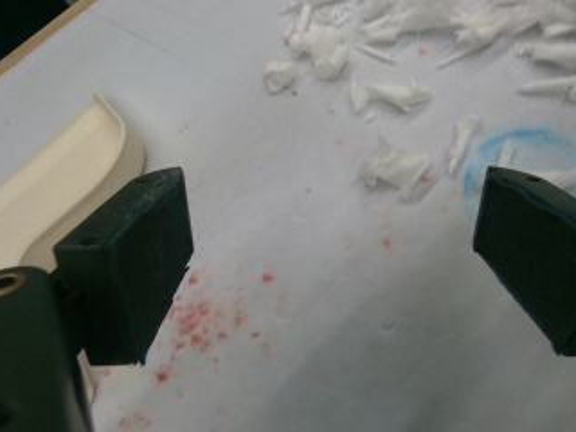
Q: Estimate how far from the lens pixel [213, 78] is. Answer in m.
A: About 0.227m.
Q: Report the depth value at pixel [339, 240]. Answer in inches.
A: About 5.6in.
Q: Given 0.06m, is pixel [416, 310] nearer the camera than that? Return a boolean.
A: False
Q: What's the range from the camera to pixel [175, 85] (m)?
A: About 0.237m.
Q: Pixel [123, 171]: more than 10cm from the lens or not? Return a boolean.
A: True
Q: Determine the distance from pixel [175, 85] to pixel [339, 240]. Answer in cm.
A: About 15.4cm.
